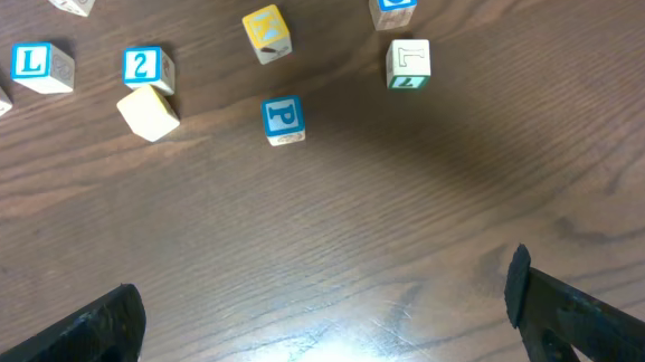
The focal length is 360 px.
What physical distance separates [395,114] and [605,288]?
0.224 meters

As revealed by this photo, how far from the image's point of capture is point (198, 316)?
28.9cm

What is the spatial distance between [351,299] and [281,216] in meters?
0.088

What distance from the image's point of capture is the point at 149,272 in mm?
293

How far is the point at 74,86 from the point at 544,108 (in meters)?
0.415

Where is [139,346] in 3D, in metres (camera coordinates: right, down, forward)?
(-0.047, 0.043, 0.093)

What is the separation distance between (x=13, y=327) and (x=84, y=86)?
20.6cm

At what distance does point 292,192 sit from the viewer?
30.4 centimetres

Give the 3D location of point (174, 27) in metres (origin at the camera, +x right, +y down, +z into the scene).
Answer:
(-0.133, -0.139, 0.324)

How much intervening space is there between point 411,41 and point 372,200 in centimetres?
13.3

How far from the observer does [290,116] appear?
28.1 cm

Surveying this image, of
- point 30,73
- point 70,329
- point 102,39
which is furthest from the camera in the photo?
point 102,39

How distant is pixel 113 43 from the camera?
0.321 meters

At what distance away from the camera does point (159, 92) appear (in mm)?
302

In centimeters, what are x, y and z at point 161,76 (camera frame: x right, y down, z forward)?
(-12.9, -8.4, 28.7)

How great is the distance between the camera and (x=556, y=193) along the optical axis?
0.307 metres

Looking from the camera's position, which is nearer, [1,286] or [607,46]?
[1,286]

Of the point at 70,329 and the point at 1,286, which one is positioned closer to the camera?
the point at 70,329

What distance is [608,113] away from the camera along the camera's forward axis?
0.318 metres

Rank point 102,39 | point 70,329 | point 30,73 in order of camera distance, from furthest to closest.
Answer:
1. point 102,39
2. point 30,73
3. point 70,329

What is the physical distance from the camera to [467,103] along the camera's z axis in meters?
0.318

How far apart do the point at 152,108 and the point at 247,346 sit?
0.662ft
